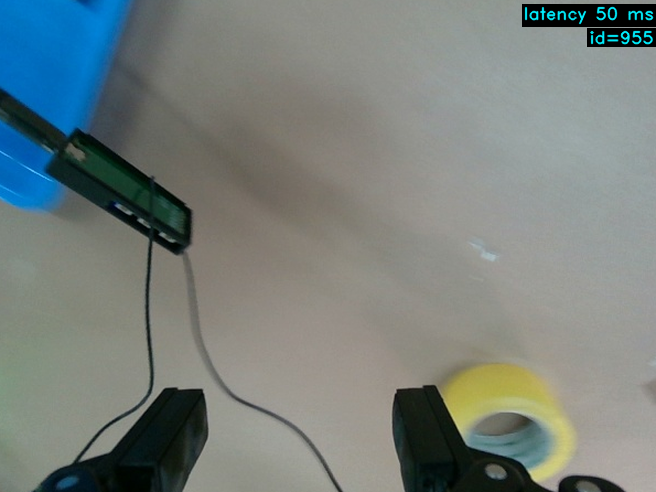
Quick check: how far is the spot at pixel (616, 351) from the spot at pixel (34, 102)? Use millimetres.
Around 566 mm, point to point.
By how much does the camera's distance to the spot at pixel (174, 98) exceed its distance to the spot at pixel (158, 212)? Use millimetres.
Around 81 mm deeper.
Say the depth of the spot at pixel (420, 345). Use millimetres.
Somewhere near 411 mm.
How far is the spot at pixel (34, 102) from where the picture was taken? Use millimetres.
It's 373 mm away.
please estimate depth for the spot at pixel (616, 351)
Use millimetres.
It's 385 mm away.
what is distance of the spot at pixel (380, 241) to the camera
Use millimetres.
About 379 mm.
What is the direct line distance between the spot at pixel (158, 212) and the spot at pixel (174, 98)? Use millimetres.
I get 131 mm.
